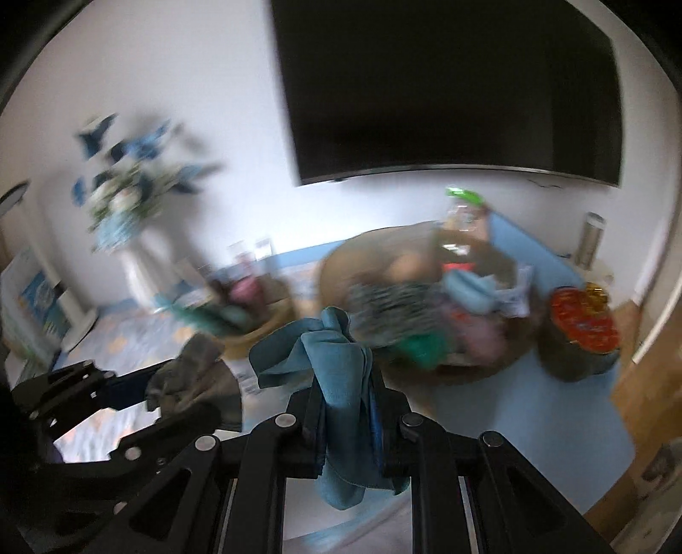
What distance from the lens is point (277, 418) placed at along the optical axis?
0.256 ft

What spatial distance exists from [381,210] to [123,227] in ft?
1.60

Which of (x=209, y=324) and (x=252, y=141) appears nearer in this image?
(x=209, y=324)

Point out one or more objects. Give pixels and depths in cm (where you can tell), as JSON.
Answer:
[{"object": "teal cloth", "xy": [337, 375], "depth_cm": 9.8}, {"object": "round table", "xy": [503, 367], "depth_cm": 21.1}, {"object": "red tin", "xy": [584, 320]}]

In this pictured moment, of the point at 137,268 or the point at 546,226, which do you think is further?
the point at 546,226

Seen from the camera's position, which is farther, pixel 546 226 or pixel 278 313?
pixel 546 226

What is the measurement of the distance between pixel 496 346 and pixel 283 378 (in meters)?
0.21

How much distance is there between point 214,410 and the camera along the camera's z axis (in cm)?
10.0

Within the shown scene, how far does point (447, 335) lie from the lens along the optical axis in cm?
24.7

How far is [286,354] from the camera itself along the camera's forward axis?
0.14m

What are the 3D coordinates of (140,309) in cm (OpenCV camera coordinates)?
(-44.8, 1.5, 45.3)

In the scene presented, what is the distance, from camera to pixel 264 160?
40.8 cm

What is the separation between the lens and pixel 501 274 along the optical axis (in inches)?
12.26

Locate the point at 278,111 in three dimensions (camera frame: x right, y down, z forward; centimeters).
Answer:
(-11.3, -32.8, 35.5)

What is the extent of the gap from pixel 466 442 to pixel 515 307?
25.9 centimetres

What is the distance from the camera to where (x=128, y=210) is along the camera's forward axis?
0.991ft

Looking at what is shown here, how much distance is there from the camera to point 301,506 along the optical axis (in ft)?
0.57

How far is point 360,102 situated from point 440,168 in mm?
170
